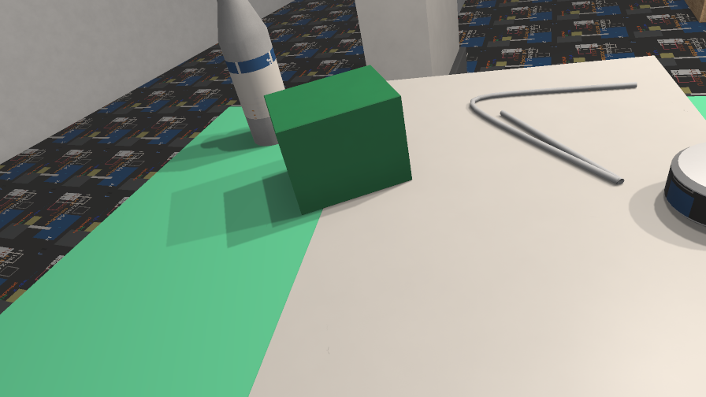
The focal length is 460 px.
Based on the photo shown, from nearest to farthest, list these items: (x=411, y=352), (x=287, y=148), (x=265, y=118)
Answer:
(x=411, y=352) < (x=287, y=148) < (x=265, y=118)

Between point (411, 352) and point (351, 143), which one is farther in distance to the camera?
point (351, 143)

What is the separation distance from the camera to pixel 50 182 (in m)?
2.203

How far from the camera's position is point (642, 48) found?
2.159 m

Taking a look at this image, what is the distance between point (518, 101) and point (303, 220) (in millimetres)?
314

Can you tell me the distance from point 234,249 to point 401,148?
0.192 m

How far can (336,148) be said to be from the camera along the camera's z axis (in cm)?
43.7

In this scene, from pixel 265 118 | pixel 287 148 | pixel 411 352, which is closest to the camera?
pixel 411 352

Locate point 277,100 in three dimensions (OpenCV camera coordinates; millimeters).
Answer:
(-77, -100, 469)

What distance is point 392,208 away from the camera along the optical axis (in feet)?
1.478

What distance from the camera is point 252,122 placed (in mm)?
589

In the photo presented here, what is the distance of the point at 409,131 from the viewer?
0.564 meters

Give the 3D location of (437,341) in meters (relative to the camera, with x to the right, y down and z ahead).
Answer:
(0.059, 0.100, 0.322)

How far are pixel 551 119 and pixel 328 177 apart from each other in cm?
27.2

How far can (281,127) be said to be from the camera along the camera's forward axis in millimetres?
418

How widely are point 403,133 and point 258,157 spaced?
0.218 meters

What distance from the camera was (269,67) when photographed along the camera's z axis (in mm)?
553

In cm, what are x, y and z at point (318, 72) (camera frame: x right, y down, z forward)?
(-20.2, -74.6, 270.7)

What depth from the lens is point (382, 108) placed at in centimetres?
42.7

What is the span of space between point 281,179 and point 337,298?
203 millimetres
